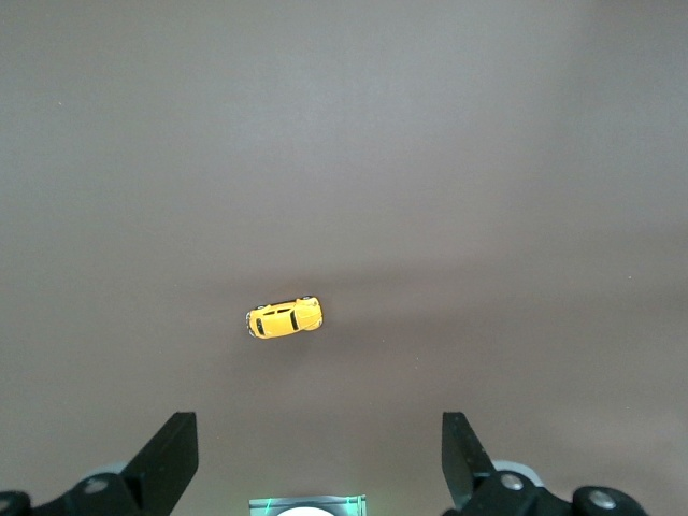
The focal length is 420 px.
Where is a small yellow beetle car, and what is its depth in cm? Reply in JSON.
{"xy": [285, 317], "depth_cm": 59.5}
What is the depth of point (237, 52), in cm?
54.6
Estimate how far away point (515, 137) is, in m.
0.576
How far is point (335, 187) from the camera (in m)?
0.587
